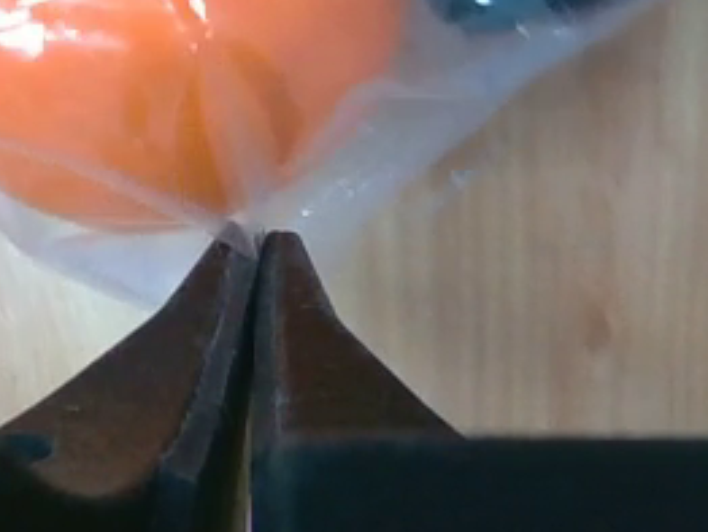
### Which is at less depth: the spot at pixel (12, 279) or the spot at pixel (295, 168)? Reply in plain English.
Of the spot at pixel (12, 279) and the spot at pixel (295, 168), the shallower in depth is the spot at pixel (295, 168).

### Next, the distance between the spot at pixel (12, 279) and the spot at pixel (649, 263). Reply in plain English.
The direct distance between the spot at pixel (12, 279) and the spot at pixel (649, 263) works out to 13.0 cm.

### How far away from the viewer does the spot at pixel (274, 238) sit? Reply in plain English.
Measured from the camera, the spot at pixel (274, 238) is 13.9 cm away.

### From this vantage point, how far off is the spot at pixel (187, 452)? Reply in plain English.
As far as I can tell, the spot at pixel (187, 452) is 7.7 cm from the camera.

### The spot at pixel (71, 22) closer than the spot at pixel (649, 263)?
yes

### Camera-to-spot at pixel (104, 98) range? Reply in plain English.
The spot at pixel (104, 98) appears at a camera distance of 12.6 cm.

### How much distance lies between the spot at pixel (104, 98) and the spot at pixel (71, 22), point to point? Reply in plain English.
The direct distance between the spot at pixel (104, 98) and the spot at pixel (71, 22) works out to 1.0 cm.

